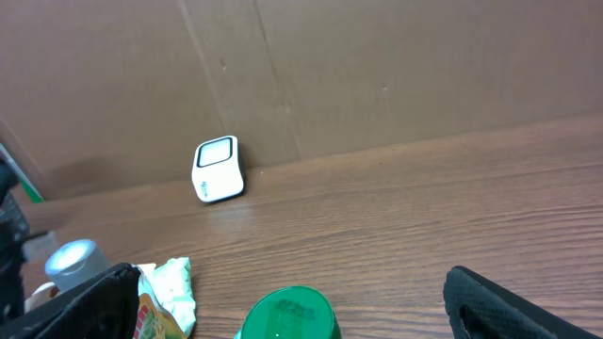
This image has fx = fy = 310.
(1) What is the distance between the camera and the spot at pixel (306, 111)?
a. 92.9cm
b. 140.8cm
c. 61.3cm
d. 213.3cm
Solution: c.
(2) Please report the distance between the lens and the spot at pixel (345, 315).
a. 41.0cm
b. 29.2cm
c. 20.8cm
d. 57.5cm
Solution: b.
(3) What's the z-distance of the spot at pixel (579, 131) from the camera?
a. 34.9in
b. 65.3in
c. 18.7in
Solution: c.
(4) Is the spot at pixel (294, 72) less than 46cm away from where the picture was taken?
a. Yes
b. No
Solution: b.
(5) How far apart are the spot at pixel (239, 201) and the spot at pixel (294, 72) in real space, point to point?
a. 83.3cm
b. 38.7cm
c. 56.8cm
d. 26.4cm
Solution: d.
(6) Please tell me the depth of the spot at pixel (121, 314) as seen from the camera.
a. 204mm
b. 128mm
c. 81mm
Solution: c.
